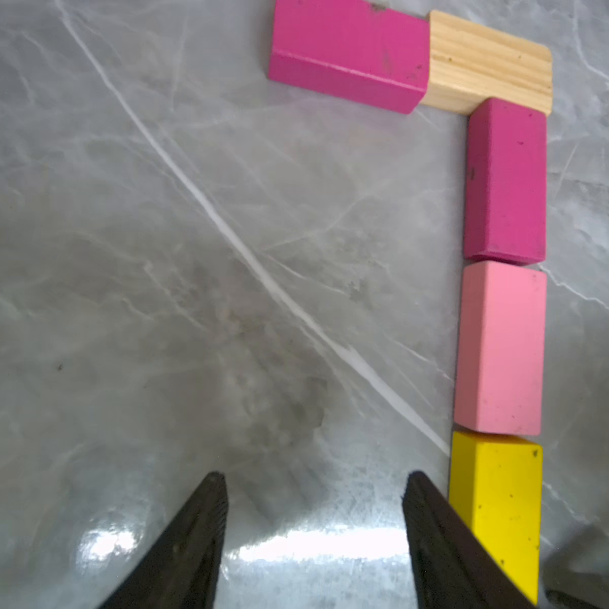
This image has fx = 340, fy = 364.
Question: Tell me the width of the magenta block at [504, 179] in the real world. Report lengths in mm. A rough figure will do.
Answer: 33

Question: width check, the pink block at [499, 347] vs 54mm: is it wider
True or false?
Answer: False.

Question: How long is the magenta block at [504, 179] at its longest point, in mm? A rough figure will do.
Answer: 61

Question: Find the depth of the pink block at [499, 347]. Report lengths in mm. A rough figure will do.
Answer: 130

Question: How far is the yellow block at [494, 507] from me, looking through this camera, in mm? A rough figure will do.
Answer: 125

